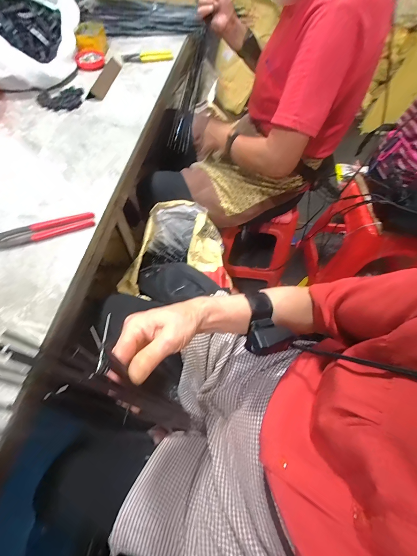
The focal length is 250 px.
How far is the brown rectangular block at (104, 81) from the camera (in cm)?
73.8
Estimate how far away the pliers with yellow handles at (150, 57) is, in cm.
82.2
